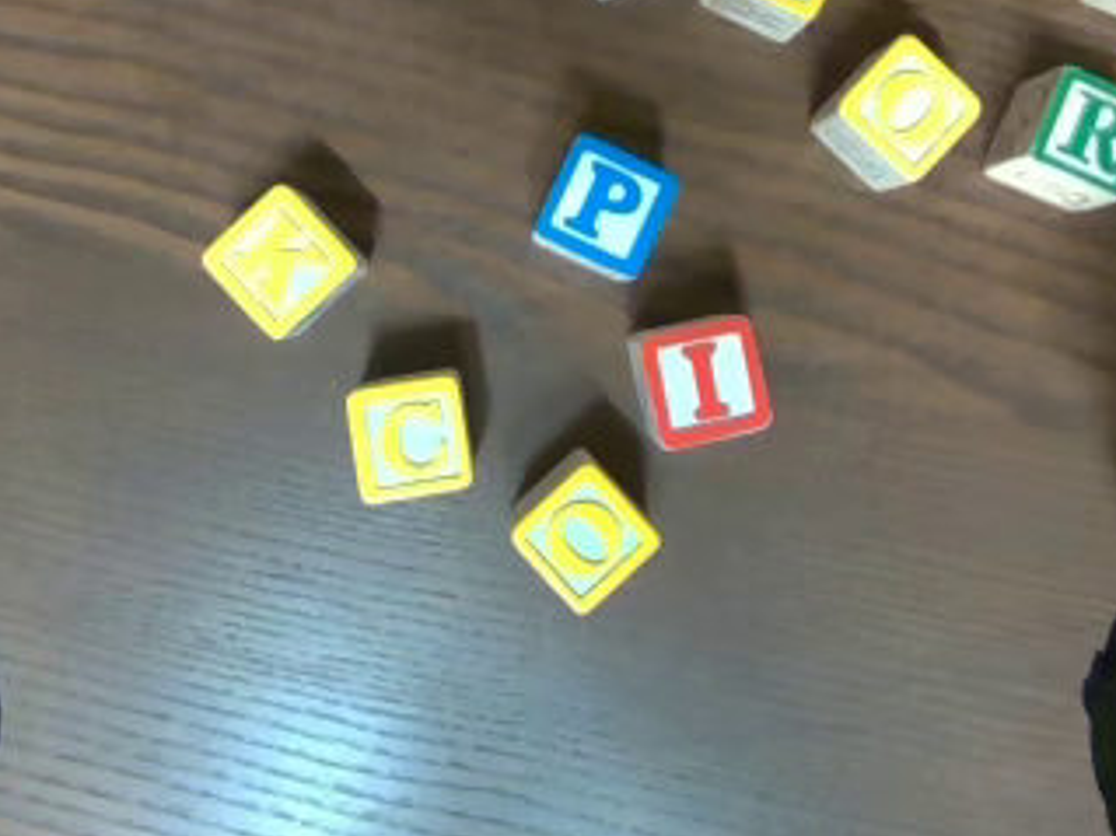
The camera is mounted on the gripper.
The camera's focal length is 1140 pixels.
Measured from the camera's view, what's the offset of the yellow block seen at (x=404, y=414) from the blue block seen at (x=613, y=197) in left/right, up/down and forward/back?
left by 5.5 cm / down by 5.7 cm / back by 0.3 cm
Is the yellow block seen at (x=404, y=414) too wide to be grasped by fingers that can open only to 5.3 cm?
no
Is the blue block seen at (x=613, y=197) too wide for a parallel gripper with a 6 cm stroke?
no
